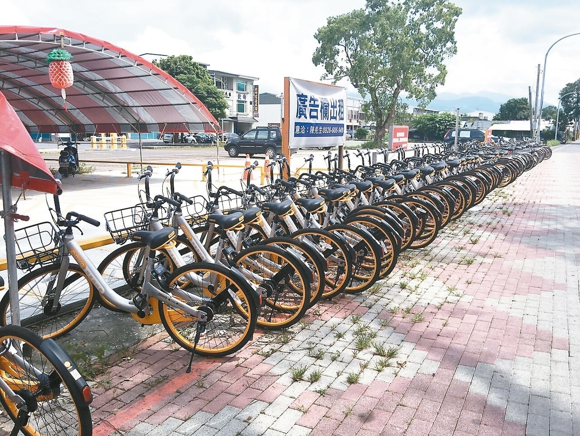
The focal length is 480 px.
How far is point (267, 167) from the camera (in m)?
6.760
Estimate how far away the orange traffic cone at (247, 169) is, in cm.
510.5
